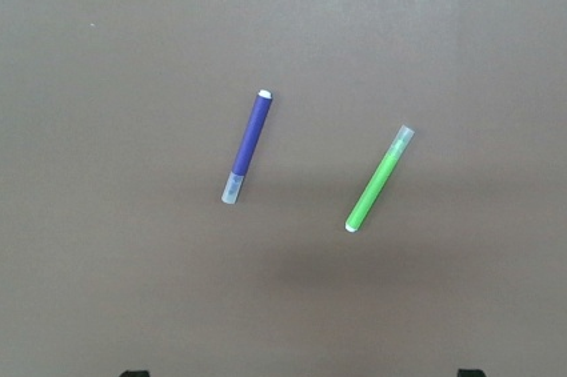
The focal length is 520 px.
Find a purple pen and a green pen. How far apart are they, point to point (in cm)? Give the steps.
Purple pen: pixel (263, 97), depth ≈ 54.7 cm
Green pen: pixel (384, 168), depth ≈ 55.6 cm
Gap in the image plane ≈ 14.9 cm
Depth gap = 55.6 - 54.7 = 0.9 cm
Total distance = √(gap in the image plane² + depth gap²) = √(14.9² + 0.9²) = 14.9 cm
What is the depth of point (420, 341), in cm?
61.3
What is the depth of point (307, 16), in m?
0.53
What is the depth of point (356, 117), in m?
0.55
